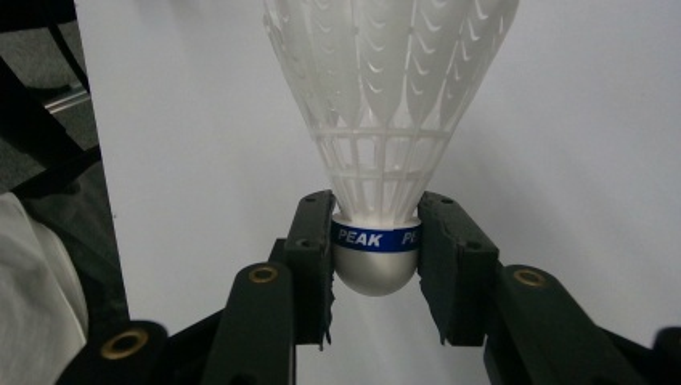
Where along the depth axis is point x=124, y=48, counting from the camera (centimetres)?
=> 26.3 centimetres.
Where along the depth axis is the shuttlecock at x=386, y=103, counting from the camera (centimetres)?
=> 6.7 centimetres.
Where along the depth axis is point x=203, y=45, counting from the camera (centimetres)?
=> 25.4 centimetres.
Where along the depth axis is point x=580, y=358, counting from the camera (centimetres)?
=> 4.7 centimetres.
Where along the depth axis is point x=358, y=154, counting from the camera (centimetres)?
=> 7.2 centimetres.
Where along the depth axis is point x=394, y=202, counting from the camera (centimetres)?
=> 7.8 centimetres.
